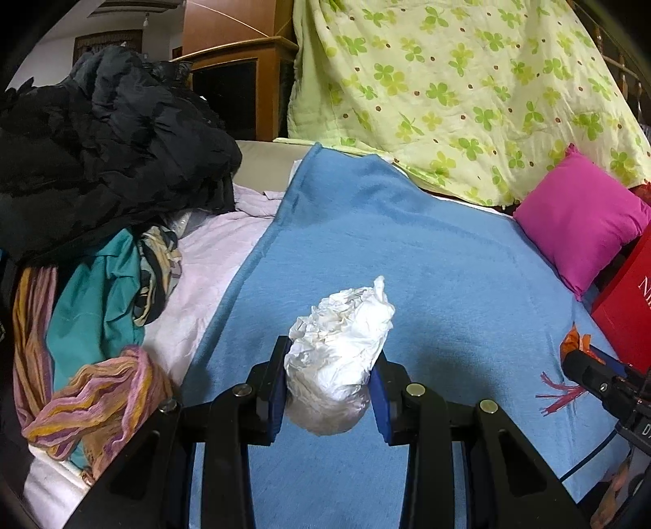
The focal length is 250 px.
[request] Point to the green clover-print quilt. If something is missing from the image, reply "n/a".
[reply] 448,81
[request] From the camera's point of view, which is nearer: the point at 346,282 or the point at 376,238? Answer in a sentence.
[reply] The closer one is the point at 346,282.
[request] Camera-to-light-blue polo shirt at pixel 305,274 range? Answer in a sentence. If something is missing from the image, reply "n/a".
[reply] n/a
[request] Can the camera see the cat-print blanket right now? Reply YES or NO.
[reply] NO
